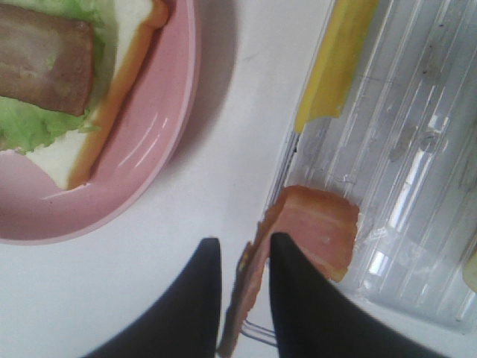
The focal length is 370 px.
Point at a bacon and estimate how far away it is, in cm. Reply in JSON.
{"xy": [45, 48], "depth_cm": 17.0}
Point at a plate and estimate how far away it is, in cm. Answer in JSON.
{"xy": [37, 212], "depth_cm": 21.1}
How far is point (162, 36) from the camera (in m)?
0.19
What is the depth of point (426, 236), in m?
0.20
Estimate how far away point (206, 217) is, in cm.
21.4
